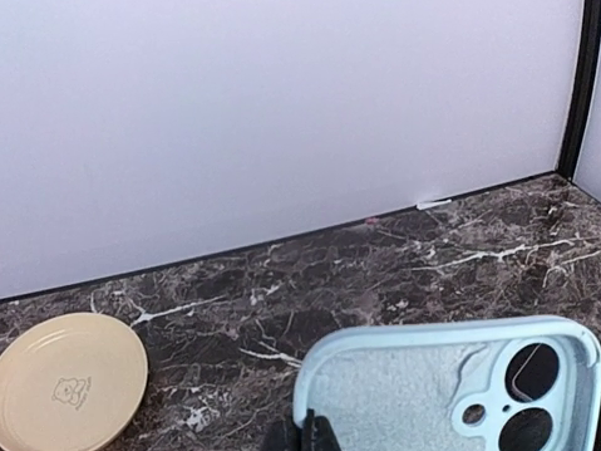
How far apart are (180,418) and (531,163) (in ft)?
2.396

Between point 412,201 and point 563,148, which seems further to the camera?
point 563,148

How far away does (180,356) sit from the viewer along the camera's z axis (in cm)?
44.7

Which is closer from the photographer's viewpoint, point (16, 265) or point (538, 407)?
point (538, 407)

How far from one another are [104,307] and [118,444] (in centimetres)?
20.5

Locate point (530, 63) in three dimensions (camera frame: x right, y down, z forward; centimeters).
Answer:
(39.0, -26.8, 62.2)

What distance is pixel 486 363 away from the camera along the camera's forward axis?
0.091 meters

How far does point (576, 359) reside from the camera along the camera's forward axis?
0.290 feet

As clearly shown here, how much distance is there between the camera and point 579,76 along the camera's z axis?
662mm

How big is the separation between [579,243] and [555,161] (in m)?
0.274

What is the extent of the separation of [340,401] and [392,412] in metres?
0.013

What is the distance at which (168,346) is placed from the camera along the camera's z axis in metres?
0.460

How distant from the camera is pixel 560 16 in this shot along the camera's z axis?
1.936ft

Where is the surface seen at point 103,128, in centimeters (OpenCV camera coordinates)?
(-24.0, -11.6, 47.8)

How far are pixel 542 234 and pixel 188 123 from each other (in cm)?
52.7

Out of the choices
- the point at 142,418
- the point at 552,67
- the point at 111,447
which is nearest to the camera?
the point at 111,447

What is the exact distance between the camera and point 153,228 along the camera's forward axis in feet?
1.862

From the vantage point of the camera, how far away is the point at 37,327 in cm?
44.1

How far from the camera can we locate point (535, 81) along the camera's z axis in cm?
64.3

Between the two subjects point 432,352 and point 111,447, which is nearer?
point 432,352

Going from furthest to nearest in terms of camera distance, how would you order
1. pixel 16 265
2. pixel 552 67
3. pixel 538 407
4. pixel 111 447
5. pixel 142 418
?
pixel 552 67
pixel 16 265
pixel 142 418
pixel 111 447
pixel 538 407

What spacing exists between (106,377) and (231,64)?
38.7cm

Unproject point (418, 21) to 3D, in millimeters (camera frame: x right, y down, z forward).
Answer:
(163, -276, 530)
